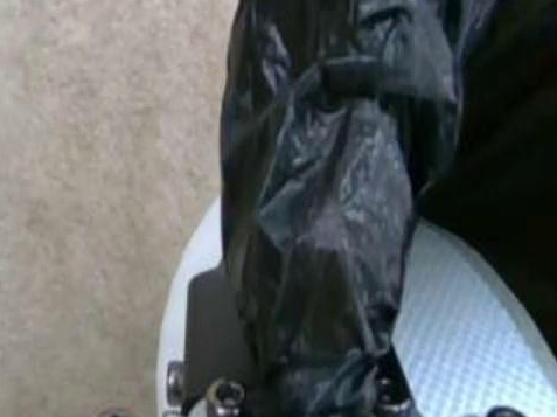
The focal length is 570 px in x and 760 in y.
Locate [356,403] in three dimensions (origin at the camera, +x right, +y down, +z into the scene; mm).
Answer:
(13, 24, 95)

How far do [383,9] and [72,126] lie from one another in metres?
0.383

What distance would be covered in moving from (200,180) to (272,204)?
1.350 ft

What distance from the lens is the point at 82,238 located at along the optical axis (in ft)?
1.409

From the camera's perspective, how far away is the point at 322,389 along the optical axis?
9.3 cm

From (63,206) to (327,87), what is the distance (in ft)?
1.205

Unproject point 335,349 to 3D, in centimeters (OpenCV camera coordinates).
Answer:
(0.9, 1.7, 9.4)

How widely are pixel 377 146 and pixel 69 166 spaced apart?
1.244ft

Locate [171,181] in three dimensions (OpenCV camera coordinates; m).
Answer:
(-0.093, -0.017, 0.486)

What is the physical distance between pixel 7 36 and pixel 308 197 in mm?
399

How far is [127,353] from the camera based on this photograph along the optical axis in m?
0.434

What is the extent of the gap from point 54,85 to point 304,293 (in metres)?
0.395

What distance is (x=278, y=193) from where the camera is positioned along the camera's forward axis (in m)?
0.099

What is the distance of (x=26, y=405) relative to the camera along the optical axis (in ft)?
1.250

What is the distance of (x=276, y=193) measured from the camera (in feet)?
0.324

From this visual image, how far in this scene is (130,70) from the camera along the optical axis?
48.1 centimetres

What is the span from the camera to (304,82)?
10.3 centimetres

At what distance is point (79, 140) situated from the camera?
44.2 cm
